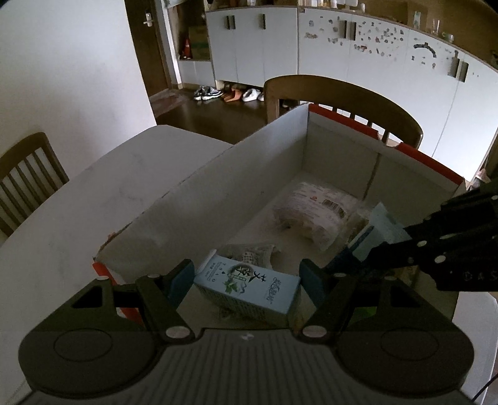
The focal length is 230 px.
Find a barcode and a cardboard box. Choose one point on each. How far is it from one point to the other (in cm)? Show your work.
Barcode: pixel (327, 203), depth ≈ 22.9 cm
Cardboard box: pixel (225, 203), depth ≈ 22.9 cm
Difference in the image plane ≈ 10.3 cm
Depth difference = 22.9 − 22.9 = 0.0 cm
Distance = √(difference in the image plane² + depth difference²) = √(10.3² + 0.0²) = 10.3 cm
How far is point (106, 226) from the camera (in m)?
0.296
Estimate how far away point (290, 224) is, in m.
0.255
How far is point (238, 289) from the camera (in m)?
0.143
